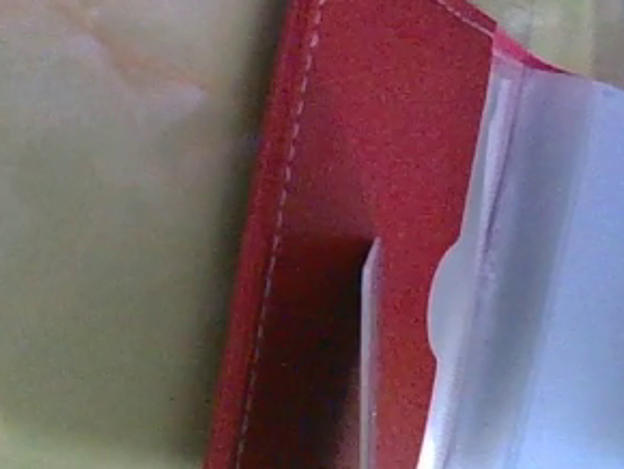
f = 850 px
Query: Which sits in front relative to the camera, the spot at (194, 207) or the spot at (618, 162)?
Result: spot at (194, 207)
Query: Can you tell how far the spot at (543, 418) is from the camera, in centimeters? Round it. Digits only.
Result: 17
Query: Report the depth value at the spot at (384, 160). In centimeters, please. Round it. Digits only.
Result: 13
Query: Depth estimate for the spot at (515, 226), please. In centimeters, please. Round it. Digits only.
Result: 16
